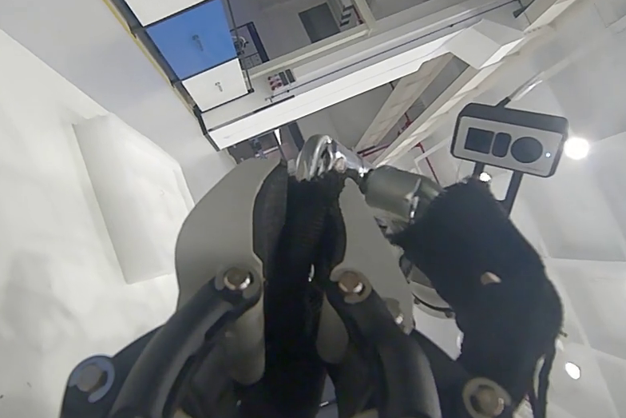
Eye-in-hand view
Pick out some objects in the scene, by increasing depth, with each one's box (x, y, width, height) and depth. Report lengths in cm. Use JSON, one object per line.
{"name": "gray camera", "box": [451, 103, 118, 74], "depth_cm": 24.3}
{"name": "white panel", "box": [75, 116, 118, 168], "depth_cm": 47.3}
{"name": "white panel", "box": [182, 58, 66, 54], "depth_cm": 527.7}

